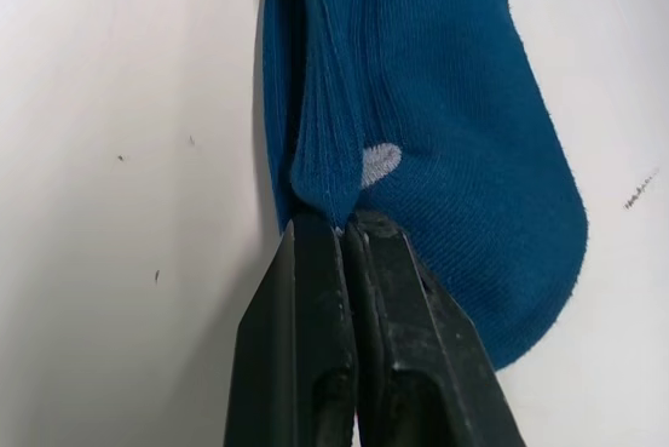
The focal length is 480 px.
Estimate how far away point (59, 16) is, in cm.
12.2
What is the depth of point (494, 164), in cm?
10.9
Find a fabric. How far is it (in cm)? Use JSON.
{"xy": [405, 112], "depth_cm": 11.1}
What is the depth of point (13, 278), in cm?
9.6
